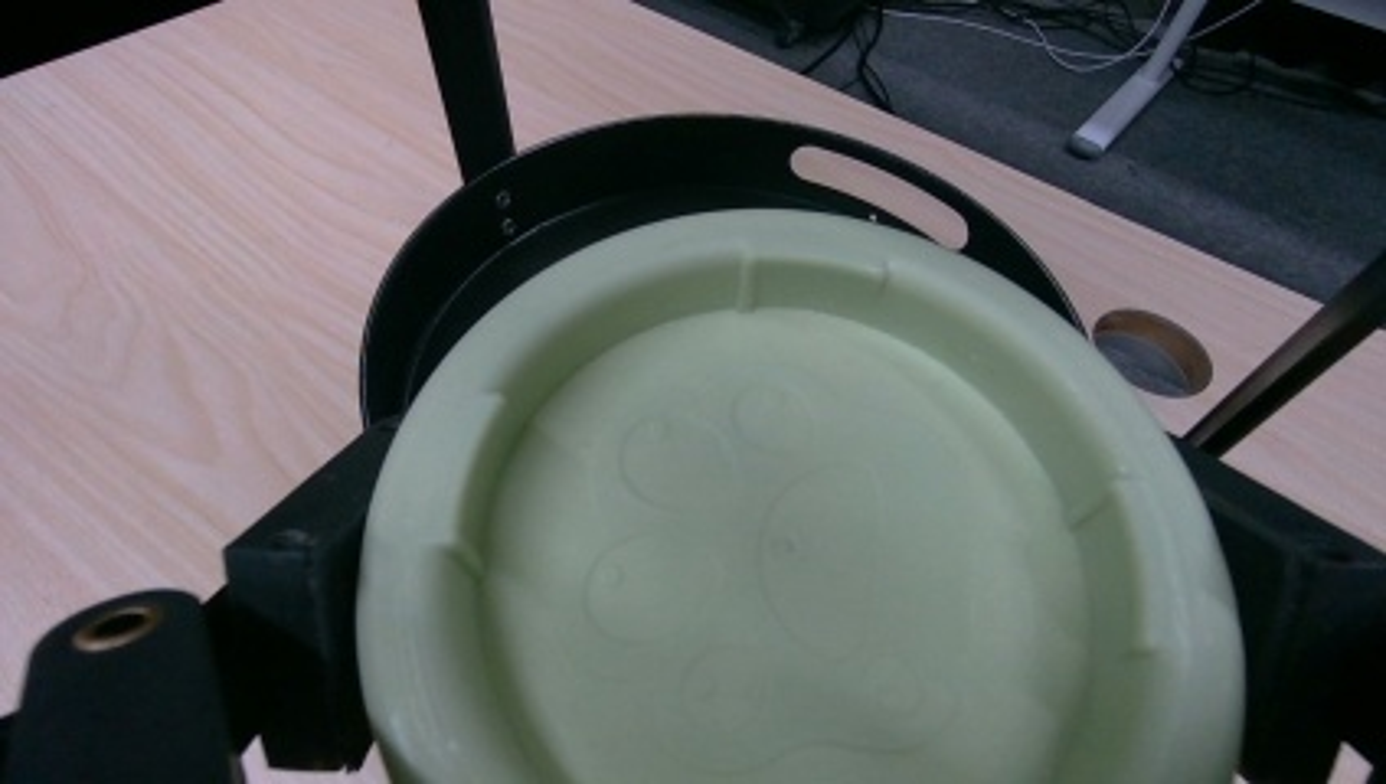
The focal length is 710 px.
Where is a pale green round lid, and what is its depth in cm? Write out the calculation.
Location: (792, 540)
Edge pixels: (377, 496), (1198, 496)
Size in pixels = 1198 - 377 = 821 px
True size ~ 8.1 cm
Distance from the camera = focal length * true size / size in pixels = 710 * 8.1 / 821 = 7.0 cm
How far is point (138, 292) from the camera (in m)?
0.294
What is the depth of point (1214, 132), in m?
1.513
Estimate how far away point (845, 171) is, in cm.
36.2
